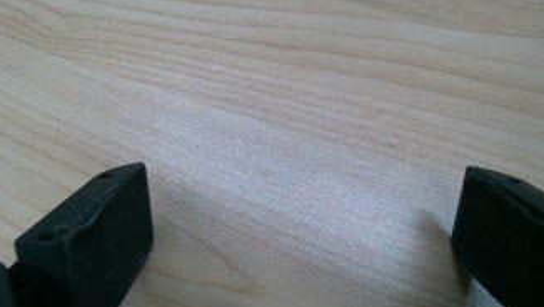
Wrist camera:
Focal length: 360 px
the spot at pixel (152,281) range from camera: 9.4 cm
camera range to the spot at pixel (187,112): 12.0 cm
the spot at pixel (152,281) to the spot at pixel (159,246) straight line: 0.9 cm
the spot at pixel (473,77) depth: 12.7 cm
measured distance the spot at pixel (119,169) to the spot at pixel (282,129): 5.3 cm
more distant of the spot at pixel (282,129) / the spot at pixel (119,169): The spot at pixel (282,129)
the spot at pixel (177,50) camera range: 13.4 cm
